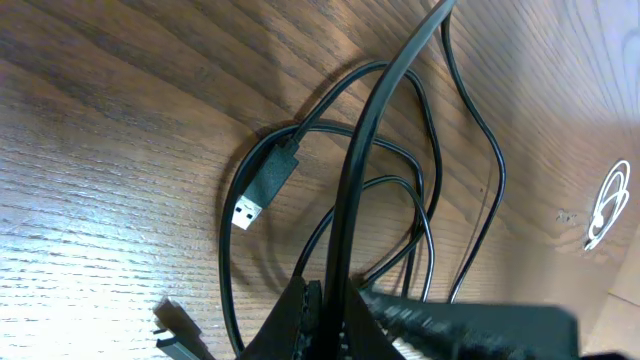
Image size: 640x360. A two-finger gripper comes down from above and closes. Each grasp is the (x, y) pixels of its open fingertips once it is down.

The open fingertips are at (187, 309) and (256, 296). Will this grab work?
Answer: Yes

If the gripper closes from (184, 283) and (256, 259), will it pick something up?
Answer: Yes

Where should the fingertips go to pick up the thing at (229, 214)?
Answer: [[173, 270], [265, 250]]

